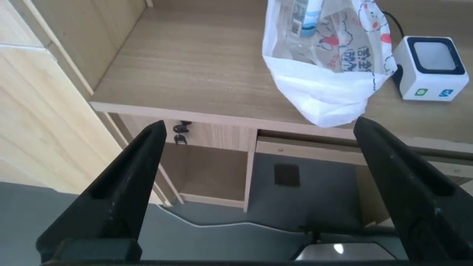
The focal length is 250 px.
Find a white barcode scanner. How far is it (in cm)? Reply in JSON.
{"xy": [431, 77], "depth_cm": 42.2}
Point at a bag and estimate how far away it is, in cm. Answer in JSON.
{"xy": [329, 88], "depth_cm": 38.6}
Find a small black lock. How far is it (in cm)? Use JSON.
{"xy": [179, 139], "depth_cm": 50.5}
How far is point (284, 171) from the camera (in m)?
1.147
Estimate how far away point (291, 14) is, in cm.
48.3
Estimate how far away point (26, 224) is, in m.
1.014
